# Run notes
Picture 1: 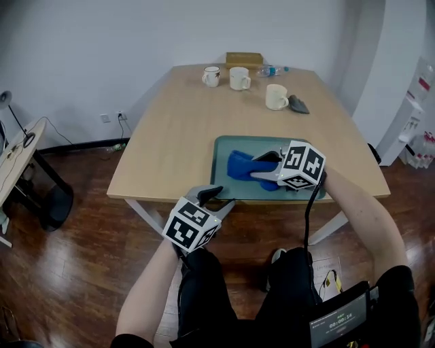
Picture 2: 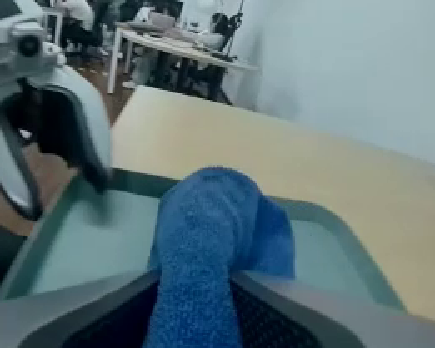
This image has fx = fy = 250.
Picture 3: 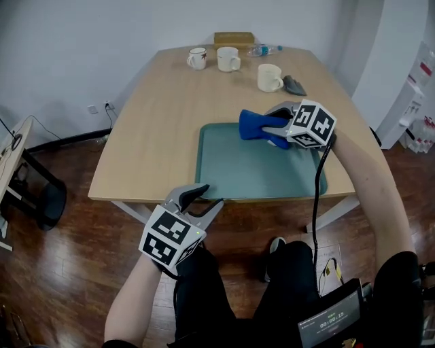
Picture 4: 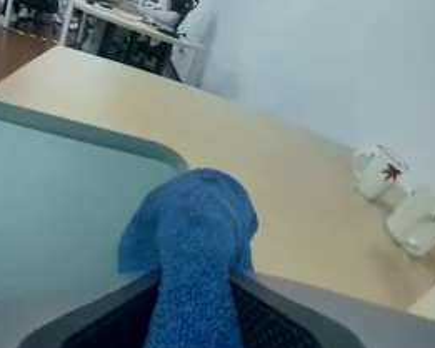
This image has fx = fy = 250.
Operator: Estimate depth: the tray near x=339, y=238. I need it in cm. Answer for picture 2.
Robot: 22.4
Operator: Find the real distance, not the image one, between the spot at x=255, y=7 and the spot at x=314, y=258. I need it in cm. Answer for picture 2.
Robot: 327.6
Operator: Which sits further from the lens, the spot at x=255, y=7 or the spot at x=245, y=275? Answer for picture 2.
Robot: spot at x=255, y=7
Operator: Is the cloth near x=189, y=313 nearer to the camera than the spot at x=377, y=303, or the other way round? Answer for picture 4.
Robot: cloth near x=189, y=313
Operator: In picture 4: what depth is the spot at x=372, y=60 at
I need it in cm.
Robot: 85.6
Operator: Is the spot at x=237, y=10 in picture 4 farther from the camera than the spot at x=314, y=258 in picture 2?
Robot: Yep.
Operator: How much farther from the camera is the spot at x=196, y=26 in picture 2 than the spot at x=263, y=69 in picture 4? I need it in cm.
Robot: 273.4
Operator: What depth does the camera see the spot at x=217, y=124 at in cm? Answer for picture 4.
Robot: 42.8
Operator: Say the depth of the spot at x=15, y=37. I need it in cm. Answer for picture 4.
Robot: 225.6
